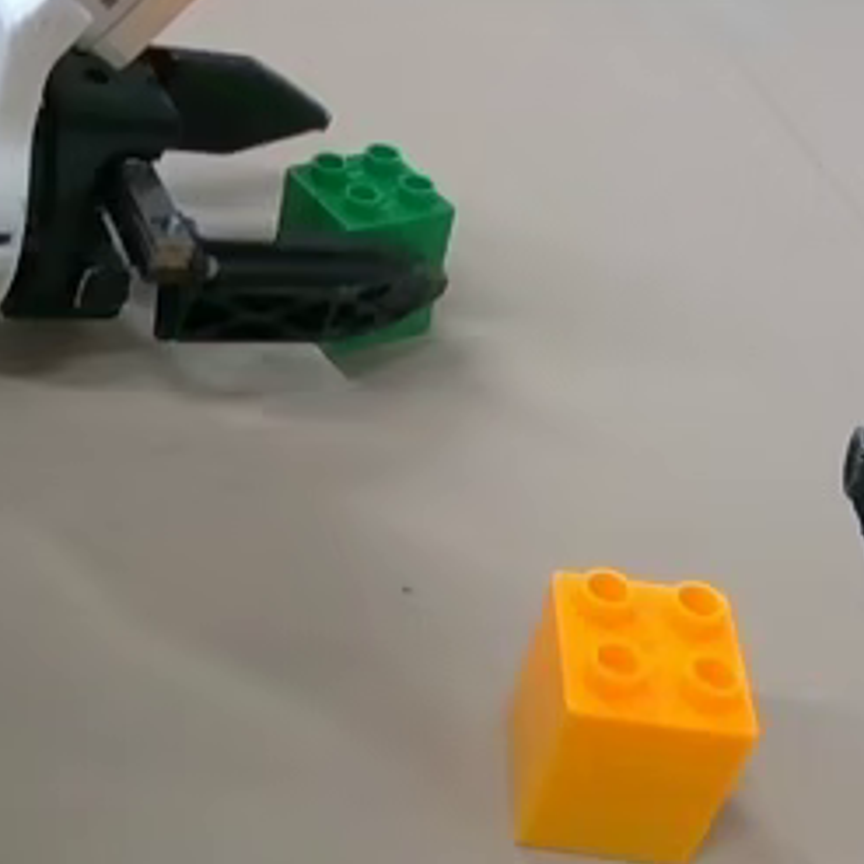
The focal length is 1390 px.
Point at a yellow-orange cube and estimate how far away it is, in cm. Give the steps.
Pixel: (631, 704)
Edges: (615, 854), (654, 584)
Span in the image = sqrt((654 - 615)^2 + (854 - 584)^2) = 273 px
Real span ≈ 4.5 cm
Depth = focal length * real span / span in the image = 1390 * 4.5 / 273 = 22.9 cm
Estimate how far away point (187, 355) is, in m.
0.328
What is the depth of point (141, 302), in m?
0.339
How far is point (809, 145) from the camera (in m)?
0.464
